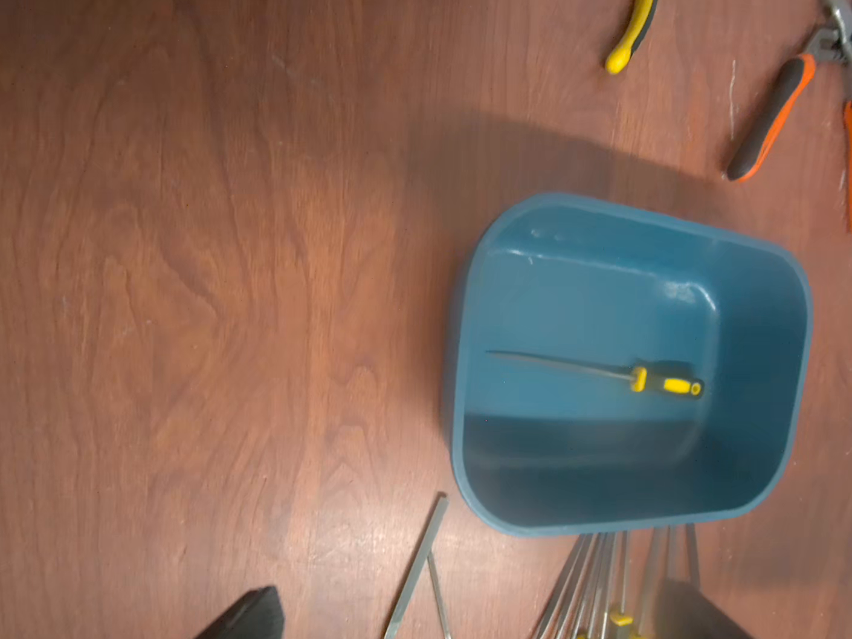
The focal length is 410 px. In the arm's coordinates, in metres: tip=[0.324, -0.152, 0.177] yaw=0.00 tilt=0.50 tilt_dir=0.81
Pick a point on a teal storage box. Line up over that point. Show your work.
Teal storage box: at (591, 284)
Spot straight below the gripper: (377, 426)
Gap right in the picture: about 0.147 m
Gap up in the picture: about 0.083 m
Picture right, in the arm's axes = (cos(yaw), sin(yaw)) = (cos(0.00), sin(0.00)) = (1.000, 0.000)
Picture up, in the arm's axes = (-sin(yaw), cos(yaw)) = (0.000, 1.000)
Move = gap right * picture right + gap up * picture up = 0.147 * (1.000, 0.000) + 0.083 * (0.000, 1.000) = (0.147, 0.083) m
Goal = tip + move = (0.324, -0.152) + (0.147, 0.083) = (0.471, -0.069) m
Distance to move = sqrt(0.147^2 + 0.083^2) = 0.169 m
Lined up to begin with (within 0.02 m)? 0.169 >= 0.02, so no
